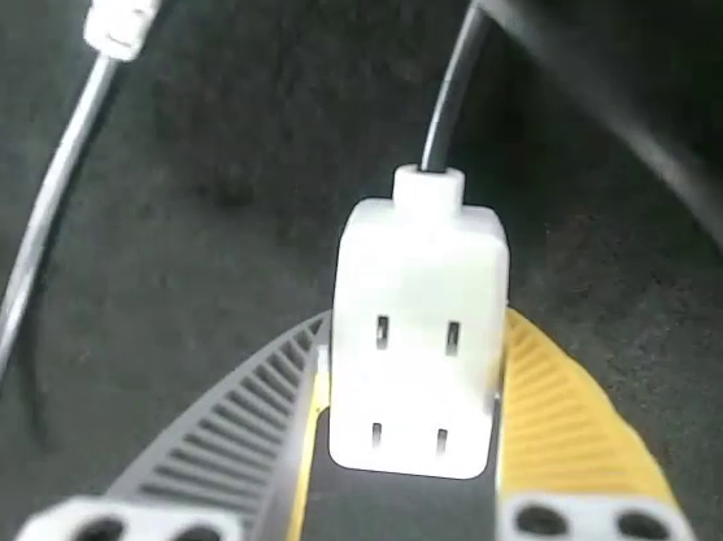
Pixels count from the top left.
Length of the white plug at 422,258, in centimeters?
5.6 centimeters.
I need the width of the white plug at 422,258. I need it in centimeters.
2.9 centimeters.
